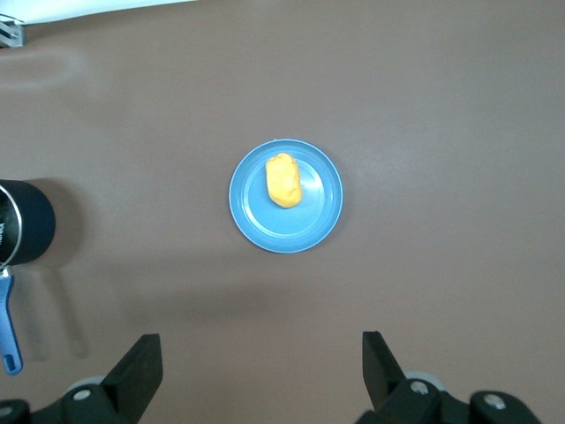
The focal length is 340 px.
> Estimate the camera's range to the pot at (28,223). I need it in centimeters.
58.2 centimeters
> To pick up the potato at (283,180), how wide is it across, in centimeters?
5.4 centimeters
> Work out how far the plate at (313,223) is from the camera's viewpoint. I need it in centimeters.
60.2 centimeters
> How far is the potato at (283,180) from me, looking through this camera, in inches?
22.1 inches
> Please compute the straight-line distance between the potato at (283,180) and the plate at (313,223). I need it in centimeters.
9.7 centimeters
